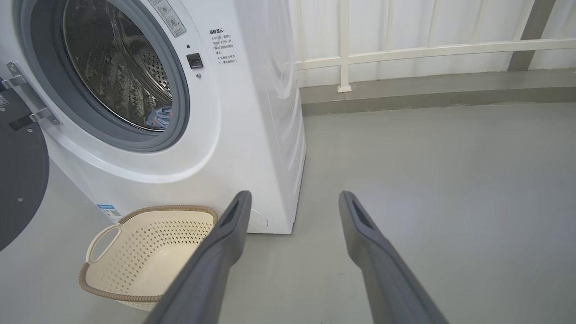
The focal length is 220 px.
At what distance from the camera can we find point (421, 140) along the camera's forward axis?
864mm

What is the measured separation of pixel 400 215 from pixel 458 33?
38.75 inches

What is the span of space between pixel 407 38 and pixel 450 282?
1.06m

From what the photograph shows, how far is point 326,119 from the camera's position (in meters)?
1.14

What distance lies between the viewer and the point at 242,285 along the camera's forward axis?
51.0cm

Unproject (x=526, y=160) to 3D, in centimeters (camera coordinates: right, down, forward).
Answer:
(76.9, -0.4, 67.1)

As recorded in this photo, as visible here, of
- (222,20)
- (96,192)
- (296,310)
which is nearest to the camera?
(222,20)

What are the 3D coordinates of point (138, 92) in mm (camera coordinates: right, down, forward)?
(-448, -208, 651)

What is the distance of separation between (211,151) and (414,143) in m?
0.77

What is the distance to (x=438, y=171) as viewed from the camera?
0.71 meters

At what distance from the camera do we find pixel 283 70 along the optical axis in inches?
20.32

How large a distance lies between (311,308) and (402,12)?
1207mm

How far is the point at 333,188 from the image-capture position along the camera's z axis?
0.72 meters

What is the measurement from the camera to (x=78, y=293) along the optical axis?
555 mm

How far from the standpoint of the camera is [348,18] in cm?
95.4

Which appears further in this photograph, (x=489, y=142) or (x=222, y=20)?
(x=489, y=142)

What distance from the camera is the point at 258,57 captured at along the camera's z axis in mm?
362

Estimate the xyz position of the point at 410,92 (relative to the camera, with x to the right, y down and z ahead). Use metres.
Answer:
(0.615, -0.346, 1.083)

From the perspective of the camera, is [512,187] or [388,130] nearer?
[512,187]

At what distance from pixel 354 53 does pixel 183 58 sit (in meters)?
0.96

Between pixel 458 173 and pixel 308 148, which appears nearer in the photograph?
pixel 458 173

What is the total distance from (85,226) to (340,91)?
4.063ft

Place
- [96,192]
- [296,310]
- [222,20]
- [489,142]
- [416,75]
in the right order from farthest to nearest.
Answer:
[416,75] > [489,142] > [96,192] > [296,310] > [222,20]
